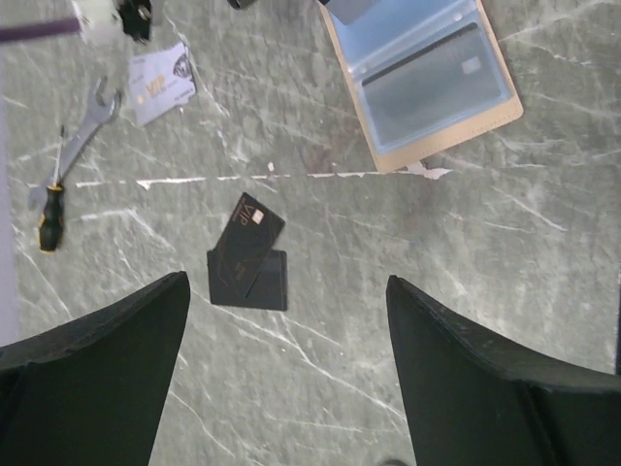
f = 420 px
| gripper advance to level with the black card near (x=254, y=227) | 17 centimeters |
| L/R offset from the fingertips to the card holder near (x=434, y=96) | Right: 9 centimeters |
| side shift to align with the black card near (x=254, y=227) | Left: 4 centimeters |
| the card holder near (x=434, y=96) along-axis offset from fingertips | 17 centimeters |
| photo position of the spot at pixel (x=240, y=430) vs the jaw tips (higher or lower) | Lower |
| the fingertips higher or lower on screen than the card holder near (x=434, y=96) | Lower |
